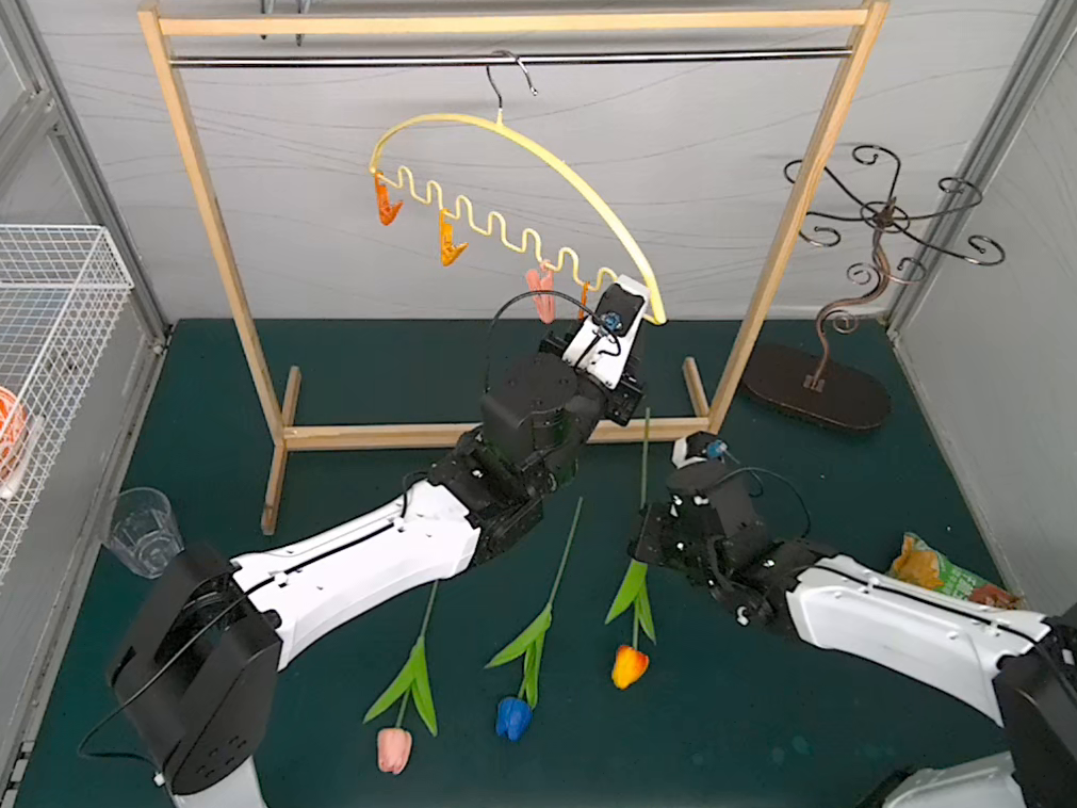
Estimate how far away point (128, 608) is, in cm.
94.7
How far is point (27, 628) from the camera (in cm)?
93.1
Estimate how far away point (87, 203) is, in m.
1.060
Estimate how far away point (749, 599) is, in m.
0.654
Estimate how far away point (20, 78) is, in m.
0.930
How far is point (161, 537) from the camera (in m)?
0.988
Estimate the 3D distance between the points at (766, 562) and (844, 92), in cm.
42.2
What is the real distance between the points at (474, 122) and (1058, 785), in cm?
67.0
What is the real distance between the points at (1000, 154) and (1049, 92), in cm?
9.0
